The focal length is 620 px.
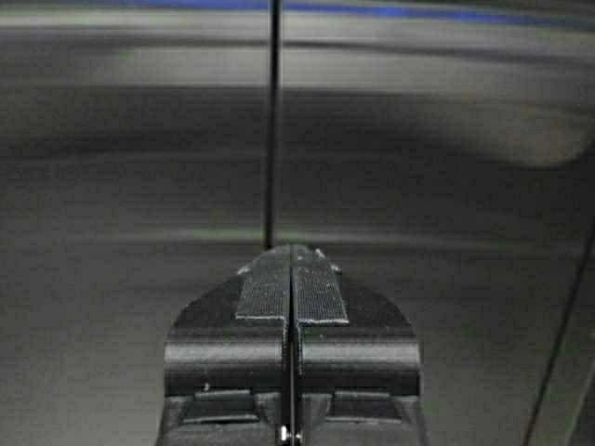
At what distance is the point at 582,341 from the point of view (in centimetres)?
78.8

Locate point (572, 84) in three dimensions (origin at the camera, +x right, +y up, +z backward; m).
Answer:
(0.288, 0.165, -0.651)

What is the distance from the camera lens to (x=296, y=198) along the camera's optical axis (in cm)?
65.2

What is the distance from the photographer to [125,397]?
73.7 centimetres

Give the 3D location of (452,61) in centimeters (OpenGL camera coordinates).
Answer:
(15.2, 17.8, -61.5)

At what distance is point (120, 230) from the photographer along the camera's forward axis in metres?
0.64

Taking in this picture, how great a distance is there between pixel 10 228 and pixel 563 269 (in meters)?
0.64

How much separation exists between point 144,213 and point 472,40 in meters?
0.37

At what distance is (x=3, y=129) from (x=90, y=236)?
0.13 metres

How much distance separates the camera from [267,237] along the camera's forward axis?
2.205 ft

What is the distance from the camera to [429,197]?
0.68m

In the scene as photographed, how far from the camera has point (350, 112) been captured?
2.030ft

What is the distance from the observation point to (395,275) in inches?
28.46

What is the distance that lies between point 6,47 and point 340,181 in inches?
13.30

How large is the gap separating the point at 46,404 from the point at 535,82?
25.78 inches

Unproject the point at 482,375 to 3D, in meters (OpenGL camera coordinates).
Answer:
(0.247, -0.185, -0.830)

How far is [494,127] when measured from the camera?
25.84 inches

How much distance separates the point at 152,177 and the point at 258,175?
10.8cm
